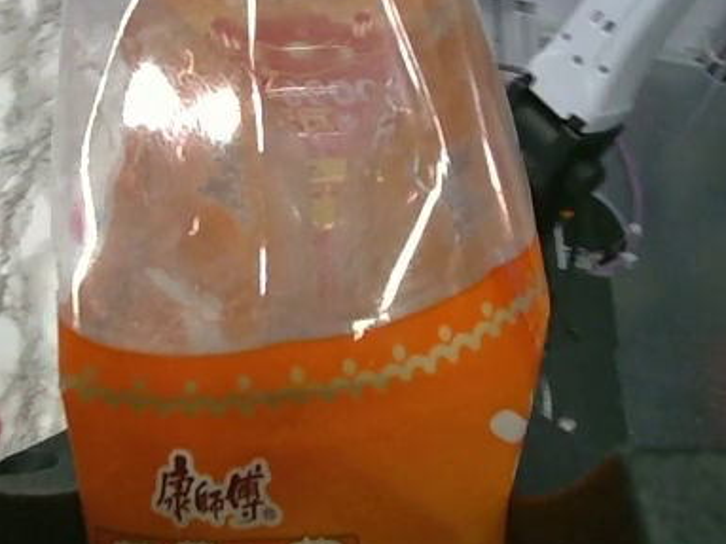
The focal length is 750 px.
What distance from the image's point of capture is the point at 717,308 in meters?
0.624

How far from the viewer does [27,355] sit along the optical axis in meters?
0.493

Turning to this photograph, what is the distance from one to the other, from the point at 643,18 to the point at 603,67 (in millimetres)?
39

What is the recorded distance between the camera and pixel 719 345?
1.972 ft

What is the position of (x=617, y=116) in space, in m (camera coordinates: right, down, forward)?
(0.174, -0.106, 0.501)

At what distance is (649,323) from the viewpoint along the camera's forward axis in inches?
23.68

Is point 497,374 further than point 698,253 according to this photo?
No

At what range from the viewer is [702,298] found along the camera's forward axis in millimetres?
626

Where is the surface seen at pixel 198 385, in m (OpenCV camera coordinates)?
(-0.011, 0.007, 0.048)

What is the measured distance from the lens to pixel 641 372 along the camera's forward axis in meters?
0.573

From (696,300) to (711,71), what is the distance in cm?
32.5

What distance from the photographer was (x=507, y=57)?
0.754 metres

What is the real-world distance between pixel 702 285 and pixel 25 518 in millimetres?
674

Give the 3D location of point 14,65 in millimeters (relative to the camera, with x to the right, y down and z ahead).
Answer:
(-301, -179, 631)

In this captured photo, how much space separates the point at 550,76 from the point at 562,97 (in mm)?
16

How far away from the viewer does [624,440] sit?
0.538m

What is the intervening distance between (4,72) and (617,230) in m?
0.545

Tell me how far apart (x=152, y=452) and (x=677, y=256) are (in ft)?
2.185

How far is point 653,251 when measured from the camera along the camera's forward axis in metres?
0.644

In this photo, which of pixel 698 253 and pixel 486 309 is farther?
pixel 698 253
